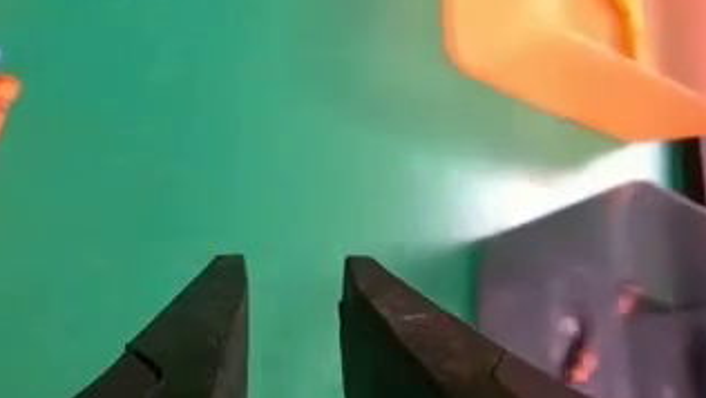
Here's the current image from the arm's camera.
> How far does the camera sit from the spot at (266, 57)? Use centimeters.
31.9 cm
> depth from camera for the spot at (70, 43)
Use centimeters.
26.1 cm
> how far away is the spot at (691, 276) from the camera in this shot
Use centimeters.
41.2 cm
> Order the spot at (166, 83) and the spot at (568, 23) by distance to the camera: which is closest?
the spot at (166, 83)
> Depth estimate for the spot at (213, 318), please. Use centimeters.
8.1 cm
